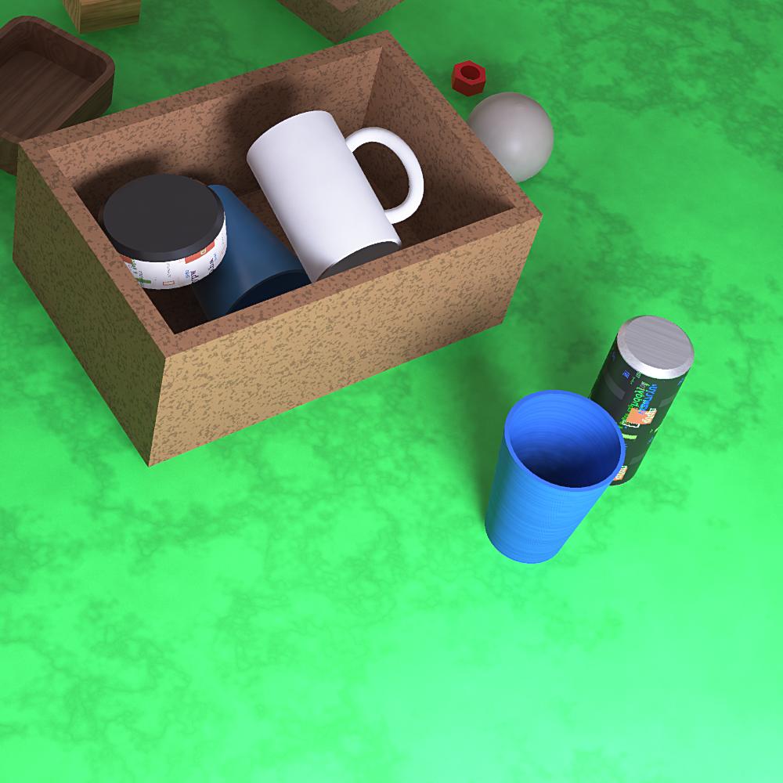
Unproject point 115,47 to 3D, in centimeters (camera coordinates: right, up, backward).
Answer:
(-22.0, 27.4, -149.7)

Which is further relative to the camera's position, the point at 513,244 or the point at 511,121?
the point at 511,121

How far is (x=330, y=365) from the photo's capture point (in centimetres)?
129.7

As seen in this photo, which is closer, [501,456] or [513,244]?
[501,456]

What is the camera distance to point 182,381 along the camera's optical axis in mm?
1200

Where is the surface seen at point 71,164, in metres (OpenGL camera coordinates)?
(-0.218, 0.154, -1.279)

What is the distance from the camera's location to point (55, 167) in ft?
4.084

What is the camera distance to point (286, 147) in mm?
1270

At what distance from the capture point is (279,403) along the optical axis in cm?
129.8

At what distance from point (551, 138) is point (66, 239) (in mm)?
413

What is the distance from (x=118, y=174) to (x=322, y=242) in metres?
0.167

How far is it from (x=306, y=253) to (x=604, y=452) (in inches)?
9.43

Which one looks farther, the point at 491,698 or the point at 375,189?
the point at 375,189

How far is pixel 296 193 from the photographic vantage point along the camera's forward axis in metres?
1.264

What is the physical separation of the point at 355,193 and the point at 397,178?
167mm

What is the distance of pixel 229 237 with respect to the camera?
4.248ft

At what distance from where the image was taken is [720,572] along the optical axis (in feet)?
4.265
